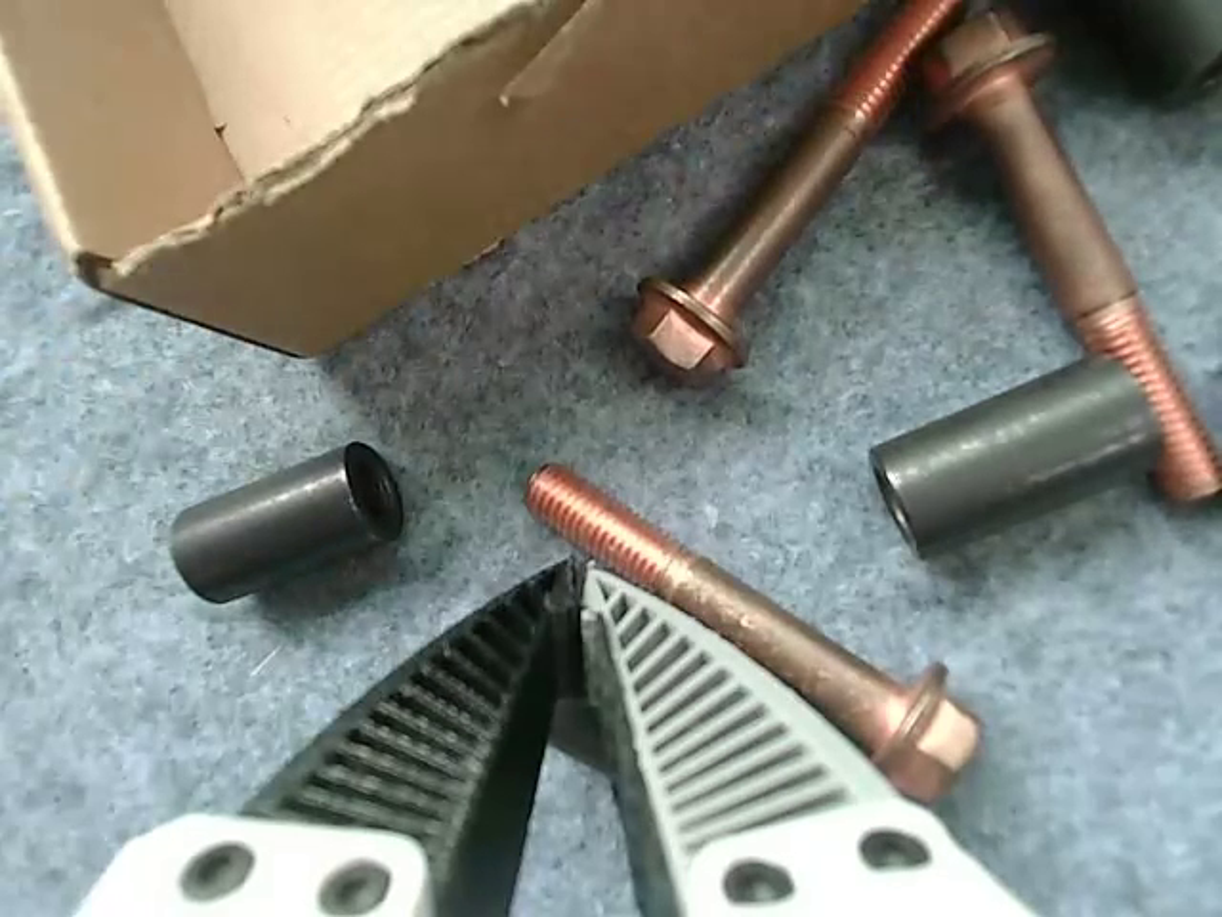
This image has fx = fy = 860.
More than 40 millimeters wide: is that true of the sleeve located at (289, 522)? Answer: nope
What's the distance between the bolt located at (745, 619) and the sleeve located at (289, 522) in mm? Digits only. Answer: 73
